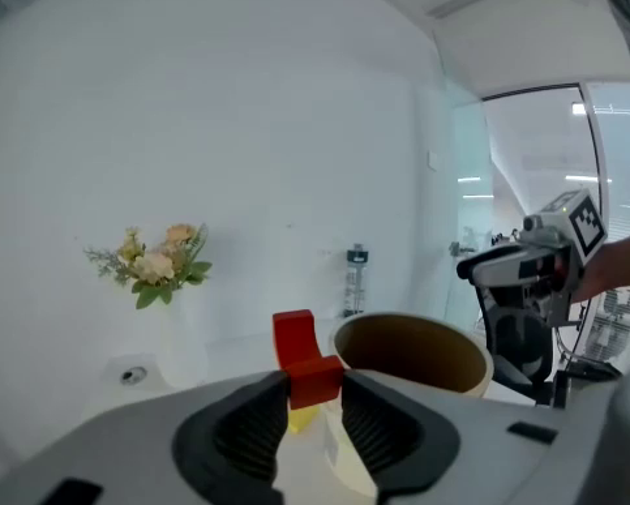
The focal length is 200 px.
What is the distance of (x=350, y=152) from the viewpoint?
645mm

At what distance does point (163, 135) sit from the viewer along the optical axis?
379 millimetres

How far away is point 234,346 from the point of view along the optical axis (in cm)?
46.9

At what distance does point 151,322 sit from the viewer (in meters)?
0.393

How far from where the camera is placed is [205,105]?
0.416 m

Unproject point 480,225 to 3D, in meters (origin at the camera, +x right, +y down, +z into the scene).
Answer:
(1.225, -0.234, 1.220)

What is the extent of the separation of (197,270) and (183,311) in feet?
0.290

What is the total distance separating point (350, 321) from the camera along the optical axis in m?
0.255

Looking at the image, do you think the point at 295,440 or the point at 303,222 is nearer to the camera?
the point at 295,440

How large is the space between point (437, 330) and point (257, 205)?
19.13 inches

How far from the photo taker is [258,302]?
534 millimetres

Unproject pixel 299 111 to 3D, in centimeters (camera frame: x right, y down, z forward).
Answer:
(-4.6, -43.1, 54.2)

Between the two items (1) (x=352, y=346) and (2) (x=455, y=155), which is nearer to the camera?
(1) (x=352, y=346)

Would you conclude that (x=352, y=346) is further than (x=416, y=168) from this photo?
No

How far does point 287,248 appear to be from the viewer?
0.564m

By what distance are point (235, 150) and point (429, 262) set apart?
0.987m

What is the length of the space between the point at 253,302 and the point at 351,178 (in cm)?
50.8

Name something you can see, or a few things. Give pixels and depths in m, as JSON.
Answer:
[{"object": "red angular block", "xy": [300, 347], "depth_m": 0.120}, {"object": "round white container", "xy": [470, 368], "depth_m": 0.166}, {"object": "yellow block", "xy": [300, 419], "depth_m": 0.244}]
